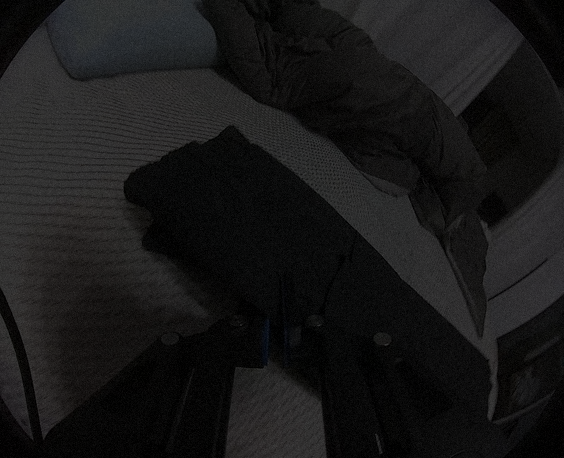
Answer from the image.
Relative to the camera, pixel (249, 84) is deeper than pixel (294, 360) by 318 millimetres.
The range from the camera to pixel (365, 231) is 311 millimetres.
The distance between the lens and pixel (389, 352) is 60 millimetres.
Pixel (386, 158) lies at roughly 446 millimetres from the camera.
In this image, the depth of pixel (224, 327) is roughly 77 millimetres.
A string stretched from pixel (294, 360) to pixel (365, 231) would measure 278 millimetres.
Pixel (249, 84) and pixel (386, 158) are 355 millimetres apart.
